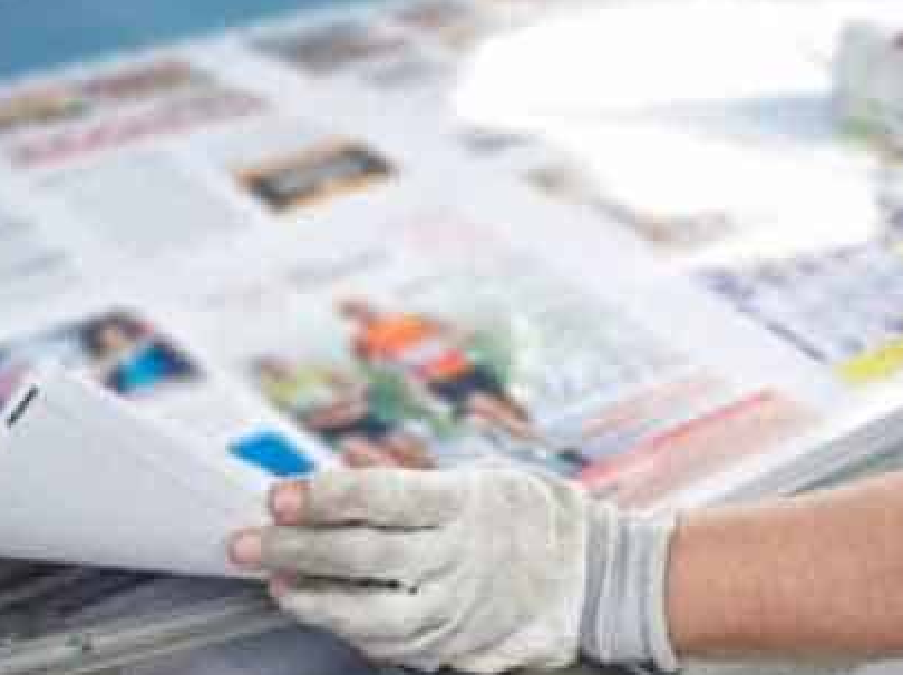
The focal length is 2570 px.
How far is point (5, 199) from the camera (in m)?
1.562
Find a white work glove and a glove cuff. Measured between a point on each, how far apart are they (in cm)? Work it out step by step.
White work glove: at (467, 569), depth ≈ 113.7 cm
Glove cuff: at (627, 589), depth ≈ 115.1 cm
Gap across the image ≈ 7.3 cm
Depth gap = 115.1 - 113.7 = 1.4 cm
Straight-line distance = sqrt(gap across the image^2 + depth gap^2) = sqrt(7.3^2 + 1.4^2) = 7.4 cm
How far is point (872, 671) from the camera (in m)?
1.175
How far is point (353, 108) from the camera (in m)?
1.688
